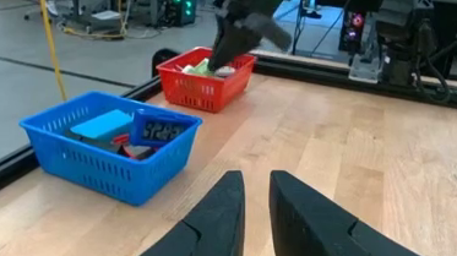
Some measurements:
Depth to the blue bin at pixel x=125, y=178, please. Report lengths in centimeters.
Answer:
~35.5 centimeters
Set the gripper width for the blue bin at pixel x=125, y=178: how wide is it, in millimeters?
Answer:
~169 millimeters
